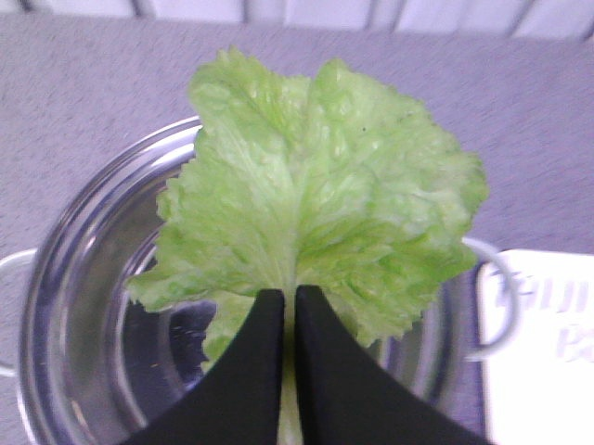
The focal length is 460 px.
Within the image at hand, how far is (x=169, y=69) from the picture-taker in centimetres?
49.2

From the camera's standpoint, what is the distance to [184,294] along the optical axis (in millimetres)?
142

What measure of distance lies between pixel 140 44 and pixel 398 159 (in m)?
0.43

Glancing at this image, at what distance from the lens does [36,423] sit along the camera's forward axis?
0.24m

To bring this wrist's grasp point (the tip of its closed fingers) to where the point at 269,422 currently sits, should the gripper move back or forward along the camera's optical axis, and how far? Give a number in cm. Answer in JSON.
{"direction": "back", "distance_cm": 5.7}

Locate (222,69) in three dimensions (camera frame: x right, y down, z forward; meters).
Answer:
(-0.023, -0.047, 0.163)

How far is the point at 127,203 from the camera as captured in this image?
0.29 metres

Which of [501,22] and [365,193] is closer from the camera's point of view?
[365,193]

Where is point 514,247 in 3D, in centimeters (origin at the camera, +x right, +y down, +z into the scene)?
(20.4, 3.9, 41.6)

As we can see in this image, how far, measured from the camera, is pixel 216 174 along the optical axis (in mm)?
145

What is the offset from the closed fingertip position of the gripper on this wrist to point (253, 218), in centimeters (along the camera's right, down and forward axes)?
(-1.0, -2.6, 1.4)

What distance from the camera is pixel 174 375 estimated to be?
0.30 metres

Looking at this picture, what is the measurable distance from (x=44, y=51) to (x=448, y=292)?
47.8cm

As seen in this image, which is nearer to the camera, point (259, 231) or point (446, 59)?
point (259, 231)

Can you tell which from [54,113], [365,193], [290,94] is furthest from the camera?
[54,113]

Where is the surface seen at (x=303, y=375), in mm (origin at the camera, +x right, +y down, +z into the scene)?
(3, 37, 98)

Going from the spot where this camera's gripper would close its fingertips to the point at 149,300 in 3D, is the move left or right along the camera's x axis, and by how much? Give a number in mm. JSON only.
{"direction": "left", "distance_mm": 43}

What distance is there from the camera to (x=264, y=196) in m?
0.13

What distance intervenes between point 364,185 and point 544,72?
1.571ft

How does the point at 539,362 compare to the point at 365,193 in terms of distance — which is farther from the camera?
the point at 539,362

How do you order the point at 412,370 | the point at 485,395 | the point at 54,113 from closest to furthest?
the point at 412,370 < the point at 485,395 < the point at 54,113

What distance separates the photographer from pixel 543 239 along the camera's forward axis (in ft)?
1.38

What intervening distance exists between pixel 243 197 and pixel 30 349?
19.0cm

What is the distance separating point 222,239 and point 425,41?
1.494 ft

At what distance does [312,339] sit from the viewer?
0.09 m

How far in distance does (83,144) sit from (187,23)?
18.0cm

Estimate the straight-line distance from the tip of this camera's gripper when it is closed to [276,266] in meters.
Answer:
0.02
